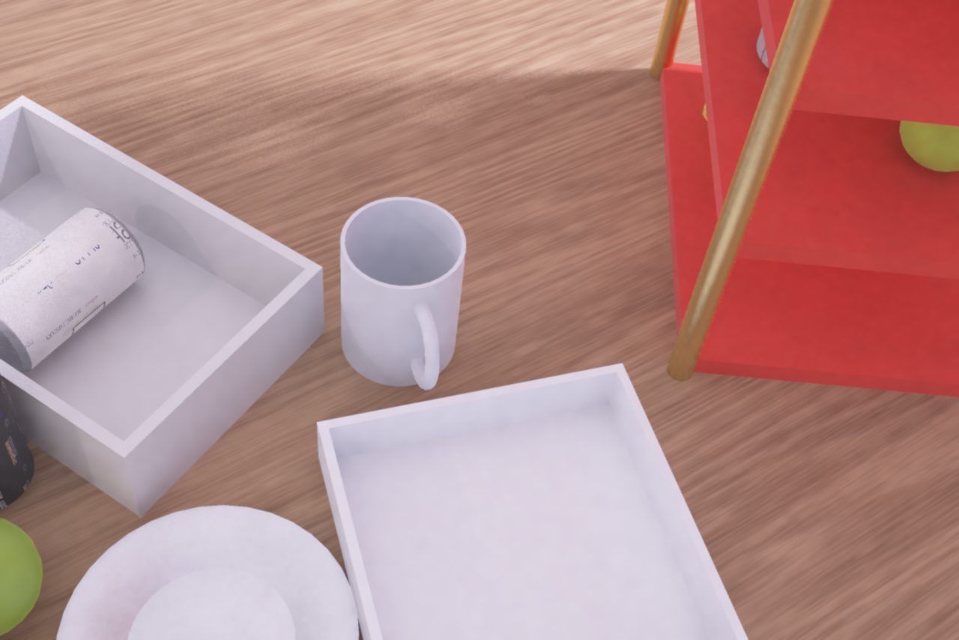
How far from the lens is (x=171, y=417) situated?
759mm

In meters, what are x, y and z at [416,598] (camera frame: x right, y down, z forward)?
(-0.041, 0.182, 0.767)

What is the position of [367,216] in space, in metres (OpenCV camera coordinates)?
(-0.080, -0.075, 0.842)

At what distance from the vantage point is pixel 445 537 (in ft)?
2.61

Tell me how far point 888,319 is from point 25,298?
2.150 ft

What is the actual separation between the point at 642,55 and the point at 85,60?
1.733 feet

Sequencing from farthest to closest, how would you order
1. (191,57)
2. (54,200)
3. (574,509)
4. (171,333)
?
(191,57) > (54,200) > (171,333) > (574,509)

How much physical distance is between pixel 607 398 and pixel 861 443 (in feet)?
0.64

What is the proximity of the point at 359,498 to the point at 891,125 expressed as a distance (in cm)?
48.4

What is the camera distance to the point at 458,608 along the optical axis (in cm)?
76.5

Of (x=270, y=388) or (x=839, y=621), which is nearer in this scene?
(x=839, y=621)

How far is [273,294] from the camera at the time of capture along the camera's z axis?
0.89 metres

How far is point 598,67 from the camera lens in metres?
1.14

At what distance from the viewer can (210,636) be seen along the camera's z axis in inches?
29.04

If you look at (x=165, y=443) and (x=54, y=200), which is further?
(x=54, y=200)

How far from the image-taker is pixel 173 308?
901mm

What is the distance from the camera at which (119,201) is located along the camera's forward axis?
0.94m
